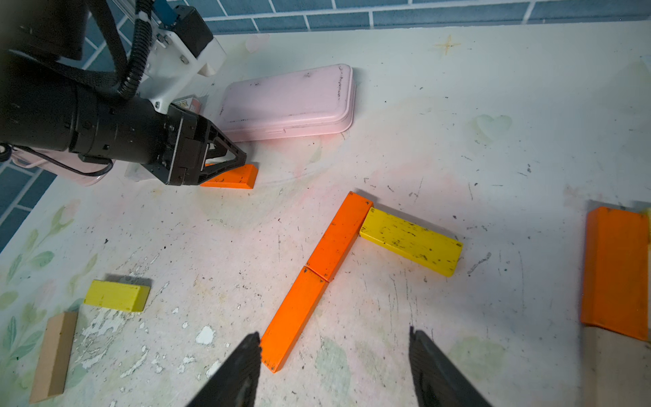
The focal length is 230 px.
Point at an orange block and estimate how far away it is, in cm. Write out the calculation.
Pixel: (342, 232)
Edge pixels: (317, 274), (362, 197)
Span in pixels = sqrt((362 - 317)^2 + (274 - 197)^2) = 89 px
Actual span: about 8.8 cm
Depth = focal length * actual span / span in pixels = 230 * 8.8 / 89 = 22.7 cm
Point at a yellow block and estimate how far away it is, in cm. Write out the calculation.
Pixel: (423, 246)
Edge pixels: (404, 257), (417, 225)
Span in pixels = sqrt((417 - 404)^2 + (257 - 225)^2) = 35 px
Actual span: about 3.1 cm
Depth = focal length * actual span / span in pixels = 230 * 3.1 / 35 = 20.4 cm
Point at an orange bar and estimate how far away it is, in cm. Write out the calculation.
Pixel: (292, 315)
Edge pixels: (276, 312), (303, 327)
Span in pixels = sqrt((303 - 276)^2 + (327 - 312)^2) = 31 px
Actual span: about 3.0 cm
Depth = focal length * actual span / span in pixels = 230 * 3.0 / 31 = 22.3 cm
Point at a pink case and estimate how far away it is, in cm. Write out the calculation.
Pixel: (297, 103)
Edge pixels: (217, 116), (354, 96)
Span in pixels = sqrt((354 - 217)^2 + (116 - 96)^2) = 138 px
Actual span: about 19.6 cm
Depth = focal length * actual span / span in pixels = 230 * 19.6 / 138 = 32.7 cm
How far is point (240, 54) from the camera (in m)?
0.428
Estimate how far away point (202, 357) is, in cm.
24.6
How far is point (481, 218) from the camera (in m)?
0.221
